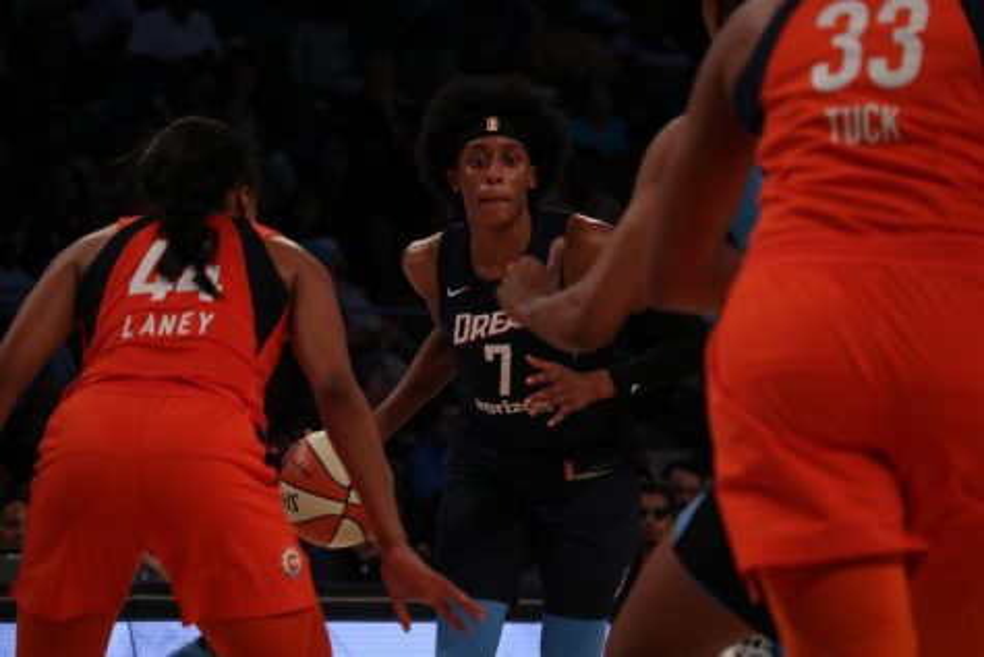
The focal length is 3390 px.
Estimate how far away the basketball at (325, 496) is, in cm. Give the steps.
Edge pixels: (300, 438), (349, 548)
Real size ~ 31.5 cm
Size in pixels = sqrt((349 - 300)**2 + (548 - 438)**2) = 120 px
Depth = focal length * real size / size in pixels = 3390 * 31.5 / 120 = 889.9 cm
